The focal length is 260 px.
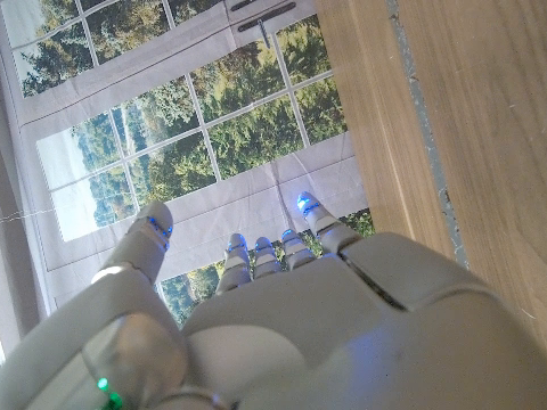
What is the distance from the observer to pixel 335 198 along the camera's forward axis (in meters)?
0.531

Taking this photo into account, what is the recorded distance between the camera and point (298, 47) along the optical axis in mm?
534

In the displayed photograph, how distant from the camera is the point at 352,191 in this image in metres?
0.530

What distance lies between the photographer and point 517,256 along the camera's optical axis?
19.5 cm

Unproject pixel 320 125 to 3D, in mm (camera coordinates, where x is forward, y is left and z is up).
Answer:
(532, -95, 148)

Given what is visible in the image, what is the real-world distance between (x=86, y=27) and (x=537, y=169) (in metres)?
0.805

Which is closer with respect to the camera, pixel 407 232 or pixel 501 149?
pixel 501 149

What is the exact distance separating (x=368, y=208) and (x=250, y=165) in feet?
0.837

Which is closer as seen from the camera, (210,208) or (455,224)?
(455,224)

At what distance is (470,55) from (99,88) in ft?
2.205

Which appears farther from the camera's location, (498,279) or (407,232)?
(407,232)

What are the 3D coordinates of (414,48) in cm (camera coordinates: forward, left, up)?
(24.9, -12.9, 13.3)

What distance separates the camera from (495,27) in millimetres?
167

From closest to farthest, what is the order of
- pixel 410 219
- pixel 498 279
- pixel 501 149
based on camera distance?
1. pixel 501 149
2. pixel 498 279
3. pixel 410 219

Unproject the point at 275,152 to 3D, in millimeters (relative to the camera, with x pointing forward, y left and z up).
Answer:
(537, -2, 101)

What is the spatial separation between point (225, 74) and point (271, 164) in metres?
0.204

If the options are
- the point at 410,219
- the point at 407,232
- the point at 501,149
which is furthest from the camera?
the point at 407,232

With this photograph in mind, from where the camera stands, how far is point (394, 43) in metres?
0.278

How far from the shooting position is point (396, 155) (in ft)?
1.130

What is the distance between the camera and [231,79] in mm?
544

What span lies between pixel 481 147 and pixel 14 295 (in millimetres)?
849

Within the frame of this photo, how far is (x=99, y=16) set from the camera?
0.572 m

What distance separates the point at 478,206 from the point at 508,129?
0.068m
